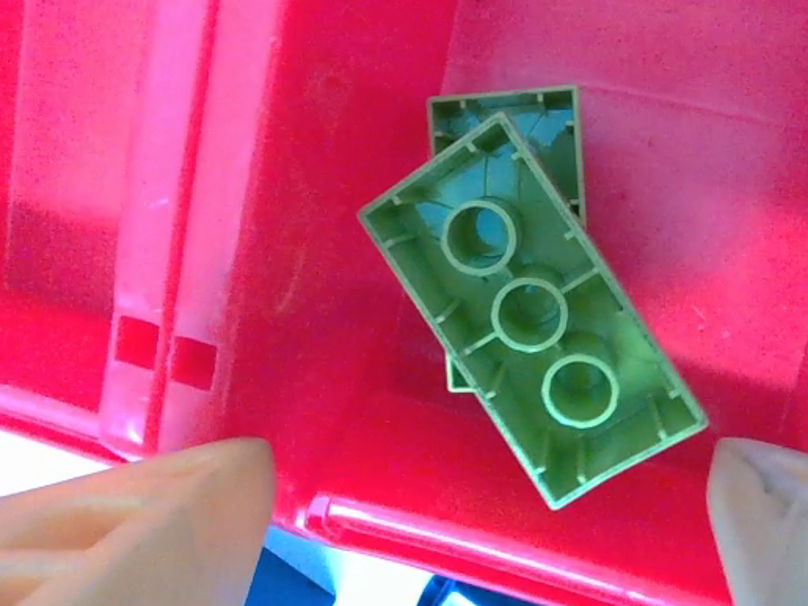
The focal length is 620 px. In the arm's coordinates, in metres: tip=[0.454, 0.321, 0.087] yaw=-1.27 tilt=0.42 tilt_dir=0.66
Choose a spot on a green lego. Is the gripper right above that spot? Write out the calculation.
Green lego: at (532, 310)
Where the gripper would land: (503, 430)
Gap right in the image ~ 0.004 m
Gap up in the image ~ 0.021 m
Image right, in the arm's axes = (cos(yaw), sin(yaw)) = (cos(-1.27), sin(-1.27)) = (0.296, -0.955)
Image up, in the arm's axes = (-sin(yaw), cos(yaw)) = (0.955, 0.296)
Move = gap right * image right + gap up * image up = 0.004 * (0.296, -0.955) + 0.021 * (0.955, 0.296) = (0.021, 0.002) m
Target = tip + move = (0.454, 0.321) + (0.021, 0.002) = (0.475, 0.323) m
Length of the move = sqrt(0.021**2 + 0.002**2) = 0.021 m
Lined up (within 0.02 m)? 0.021 >= 0.02, so no
